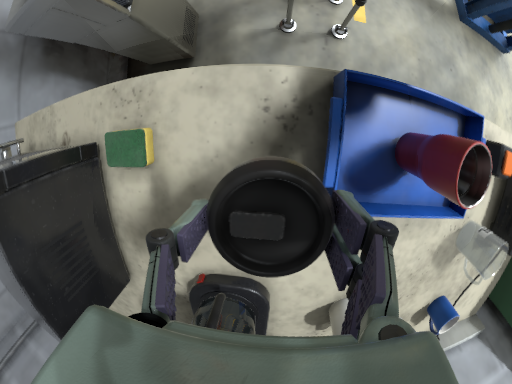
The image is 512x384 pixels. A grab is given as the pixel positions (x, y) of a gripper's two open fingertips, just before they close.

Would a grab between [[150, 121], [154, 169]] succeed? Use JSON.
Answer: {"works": false, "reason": "off_balance"}

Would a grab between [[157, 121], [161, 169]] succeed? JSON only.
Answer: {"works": false, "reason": "slips"}

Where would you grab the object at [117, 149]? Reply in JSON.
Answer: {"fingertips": [[129, 123], [133, 169]]}

